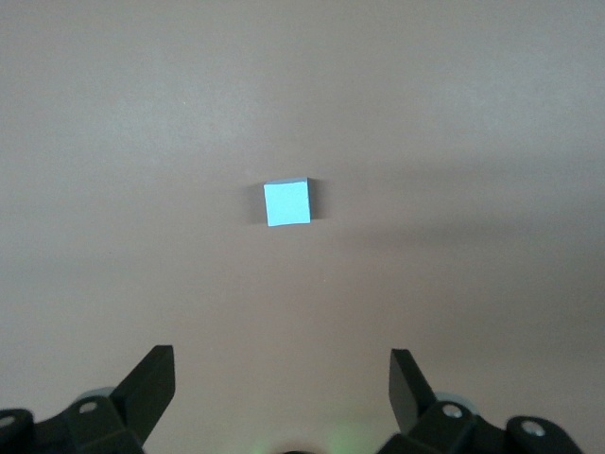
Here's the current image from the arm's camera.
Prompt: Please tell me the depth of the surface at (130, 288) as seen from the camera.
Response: 0.607 meters

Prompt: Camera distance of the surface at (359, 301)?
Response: 0.606 meters

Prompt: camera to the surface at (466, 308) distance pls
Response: 0.606 meters

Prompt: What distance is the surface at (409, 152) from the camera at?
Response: 0.554 meters

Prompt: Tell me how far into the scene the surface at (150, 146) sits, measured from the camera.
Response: 0.557 meters

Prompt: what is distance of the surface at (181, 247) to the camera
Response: 0.591 meters

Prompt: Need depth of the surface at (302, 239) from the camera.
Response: 0.585 meters

